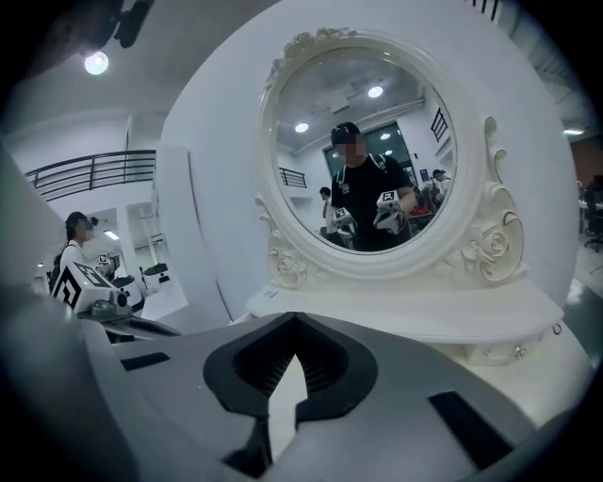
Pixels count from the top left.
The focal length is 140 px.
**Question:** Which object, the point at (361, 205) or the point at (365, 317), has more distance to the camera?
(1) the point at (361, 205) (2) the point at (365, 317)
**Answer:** (1) the point at (361, 205)

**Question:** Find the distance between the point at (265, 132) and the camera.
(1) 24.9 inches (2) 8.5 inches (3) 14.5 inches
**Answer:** (3) 14.5 inches

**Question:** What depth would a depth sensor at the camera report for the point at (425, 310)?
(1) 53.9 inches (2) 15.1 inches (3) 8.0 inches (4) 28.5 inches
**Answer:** (3) 8.0 inches

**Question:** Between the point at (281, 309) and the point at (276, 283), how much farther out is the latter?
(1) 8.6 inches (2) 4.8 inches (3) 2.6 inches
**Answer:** (2) 4.8 inches

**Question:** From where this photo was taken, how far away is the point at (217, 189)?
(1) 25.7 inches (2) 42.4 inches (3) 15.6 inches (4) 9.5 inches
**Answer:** (1) 25.7 inches

